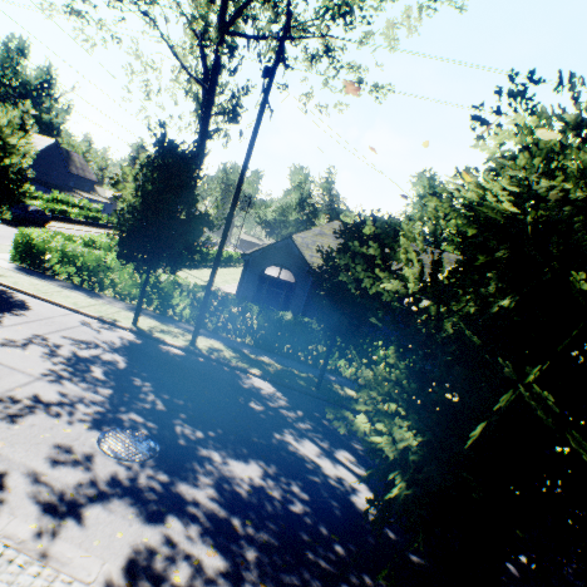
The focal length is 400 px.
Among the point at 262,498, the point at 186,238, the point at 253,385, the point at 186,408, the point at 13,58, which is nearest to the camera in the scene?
the point at 262,498

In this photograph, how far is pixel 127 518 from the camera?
571cm

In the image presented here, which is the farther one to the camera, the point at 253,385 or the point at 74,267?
the point at 74,267

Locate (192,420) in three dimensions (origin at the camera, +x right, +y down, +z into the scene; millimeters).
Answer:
(-2342, 2895, 9147)

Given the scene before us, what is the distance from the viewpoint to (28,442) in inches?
254

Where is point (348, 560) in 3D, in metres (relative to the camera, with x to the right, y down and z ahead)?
(0.81, 4.14, 6.63)

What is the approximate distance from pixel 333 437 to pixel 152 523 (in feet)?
19.8

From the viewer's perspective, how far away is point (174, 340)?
14.2 metres

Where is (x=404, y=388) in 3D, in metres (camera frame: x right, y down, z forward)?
(0.91, 0.79, 3.53)

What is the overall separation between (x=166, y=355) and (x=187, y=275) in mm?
21548

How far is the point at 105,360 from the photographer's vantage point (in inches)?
423

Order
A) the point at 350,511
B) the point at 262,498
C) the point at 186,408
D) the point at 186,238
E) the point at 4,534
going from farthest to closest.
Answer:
the point at 186,238
the point at 186,408
the point at 350,511
the point at 262,498
the point at 4,534

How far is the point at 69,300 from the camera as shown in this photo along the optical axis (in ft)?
48.5

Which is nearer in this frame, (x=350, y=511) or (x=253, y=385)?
(x=350, y=511)

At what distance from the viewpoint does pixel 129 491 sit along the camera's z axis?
6251 mm

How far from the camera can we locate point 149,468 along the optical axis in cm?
696

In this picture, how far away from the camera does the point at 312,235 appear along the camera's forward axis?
29521 millimetres

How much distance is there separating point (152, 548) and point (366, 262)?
9608mm

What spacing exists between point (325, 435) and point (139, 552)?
6.33 m

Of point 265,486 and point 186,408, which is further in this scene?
point 186,408

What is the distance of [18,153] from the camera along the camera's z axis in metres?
15.3

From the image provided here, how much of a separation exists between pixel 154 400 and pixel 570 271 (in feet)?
28.7

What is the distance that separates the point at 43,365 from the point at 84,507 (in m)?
4.91
